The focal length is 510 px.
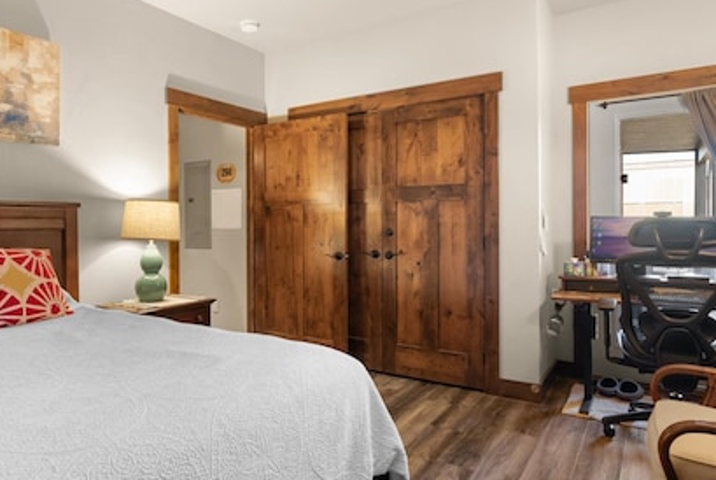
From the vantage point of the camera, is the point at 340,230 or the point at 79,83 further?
the point at 340,230

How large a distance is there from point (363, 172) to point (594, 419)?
2278 mm

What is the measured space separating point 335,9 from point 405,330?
7.94 ft

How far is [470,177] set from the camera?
145 inches

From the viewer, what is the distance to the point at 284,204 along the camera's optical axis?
4.34 m

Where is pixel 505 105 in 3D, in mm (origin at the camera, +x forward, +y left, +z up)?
(3592, -957, 901)

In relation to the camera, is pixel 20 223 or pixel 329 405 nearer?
pixel 329 405

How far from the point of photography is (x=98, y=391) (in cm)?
115

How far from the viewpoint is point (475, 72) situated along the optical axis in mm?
3670

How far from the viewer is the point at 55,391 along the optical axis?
1.14 metres

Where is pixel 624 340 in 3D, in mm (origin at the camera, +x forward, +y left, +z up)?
(2899, -1362, -526)

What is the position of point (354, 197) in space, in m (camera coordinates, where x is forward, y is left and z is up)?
(4.21, 0.05, 0.35)

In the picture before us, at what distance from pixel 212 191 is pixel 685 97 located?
3.94 metres

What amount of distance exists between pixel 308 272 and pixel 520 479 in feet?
7.42

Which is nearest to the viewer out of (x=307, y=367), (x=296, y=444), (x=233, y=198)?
(x=296, y=444)

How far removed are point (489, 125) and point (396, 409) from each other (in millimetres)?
1986

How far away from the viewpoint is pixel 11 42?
250cm

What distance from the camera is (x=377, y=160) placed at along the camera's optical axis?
4028 millimetres

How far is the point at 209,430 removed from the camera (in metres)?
1.04

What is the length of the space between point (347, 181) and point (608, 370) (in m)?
2.35

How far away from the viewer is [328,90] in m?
4.24

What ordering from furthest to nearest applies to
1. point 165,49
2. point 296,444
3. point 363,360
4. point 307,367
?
1. point 363,360
2. point 165,49
3. point 307,367
4. point 296,444

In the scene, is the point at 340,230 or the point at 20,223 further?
the point at 340,230
